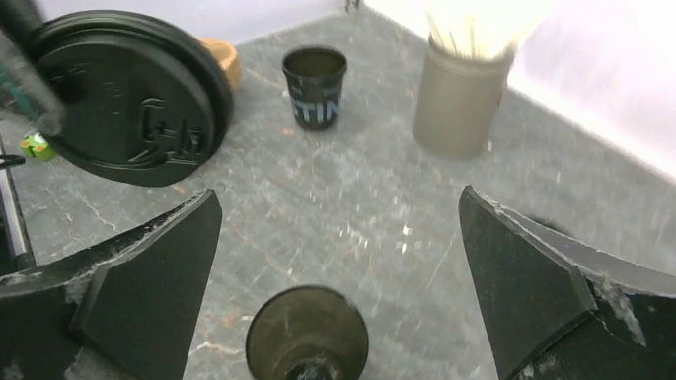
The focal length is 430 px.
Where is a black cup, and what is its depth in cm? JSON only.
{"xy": [315, 65], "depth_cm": 59.7}
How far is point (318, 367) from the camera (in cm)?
37.3
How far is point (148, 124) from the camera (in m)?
0.19
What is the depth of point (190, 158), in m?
0.20
